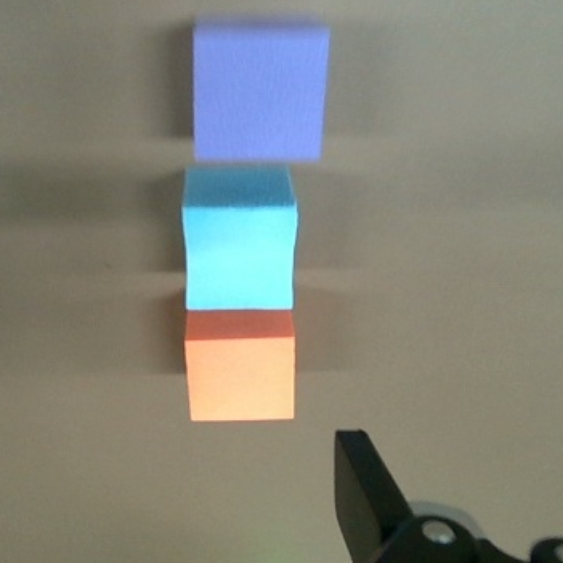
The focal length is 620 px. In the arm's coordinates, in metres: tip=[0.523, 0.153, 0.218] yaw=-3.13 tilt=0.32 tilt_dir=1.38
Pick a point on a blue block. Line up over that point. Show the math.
Blue block: at (241, 217)
Where the gripper would land: (194, 159)
Error right in the image ≈ 0.026 m
Error up in the image ≈ -0.010 m
Image right, in the arm's axes = (cos(yaw), sin(yaw)) = (cos(-3.13), sin(-3.13)) = (-1.000, -0.012)
Image up, in the arm's axes = (-sin(yaw), cos(yaw)) = (0.012, -1.000)
Move = error right · image right + error up · image up = 0.026 · (-1.000, -0.012) + (-0.010) · (0.012, -1.000) = (-0.026, 0.010) m
Target = tip + move = (0.523, 0.153) + (-0.026, 0.010) = (0.497, 0.163) m
Distance to move = √((-0.026)² + 0.010²) = 0.028 m
Lined up already (within 0.02 m)? 0.028 ≥ 0.02, so no
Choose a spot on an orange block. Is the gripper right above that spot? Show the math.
Orange block: at (241, 350)
Where the gripper would land: (194, 159)
Error right in the image ≈ 0.028 m
Error up in the image ≈ -0.095 m
Image right, in the arm's axes = (cos(yaw), sin(yaw)) = (cos(-3.13), sin(-3.13)) = (-1.000, -0.012)
Image up, in the arm's axes = (-sin(yaw), cos(yaw)) = (0.012, -1.000)
Move = error right · image right + error up · image up = 0.028 · (-1.000, -0.012) + (-0.095) · (0.012, -1.000) = (-0.029, 0.095) m
Target = tip + move = (0.523, 0.153) + (-0.029, 0.095) = (0.494, 0.248) m
Distance to move = √((-0.029)² + 0.095²) = 0.099 m
Lined up (within 0.02 m)? 0.099 ≥ 0.02, so no
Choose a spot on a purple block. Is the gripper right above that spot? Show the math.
Purple block: at (259, 69)
Where the gripper would land: (194, 159)
Error right in the image ≈ 0.033 m
Error up in the image ≈ 0.066 m
Image right, in the arm's axes = (cos(yaw), sin(yaw)) = (cos(-3.13), sin(-3.13)) = (-1.000, -0.012)
Image up, in the arm's axes = (-sin(yaw), cos(yaw)) = (0.012, -1.000)
Move = error right · image right + error up · image up = 0.033 · (-1.000, -0.012) + 0.066 · (0.012, -1.000) = (-0.032, -0.066) m
Target = tip + move = (0.523, 0.153) + (-0.032, -0.066) = (0.491, 0.087) m
Distance to move = √((-0.032)² + (-0.066)²) = 0.073 m
Lined up (within 0.02 m)? 0.073 ≥ 0.02, so no
